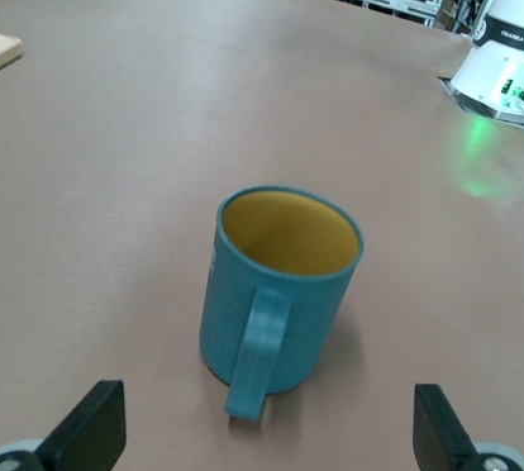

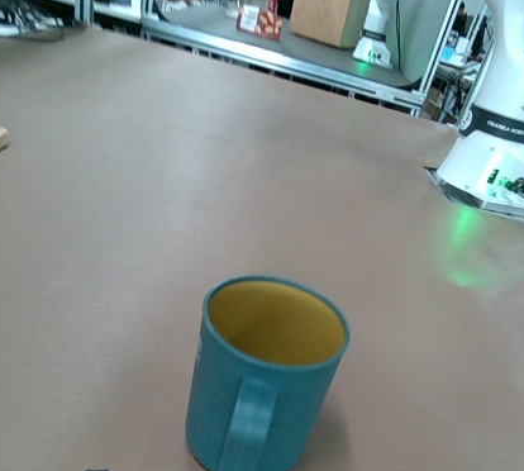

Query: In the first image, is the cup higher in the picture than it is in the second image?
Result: Yes.
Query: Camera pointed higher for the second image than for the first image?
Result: Yes.
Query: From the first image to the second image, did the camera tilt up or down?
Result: Up.
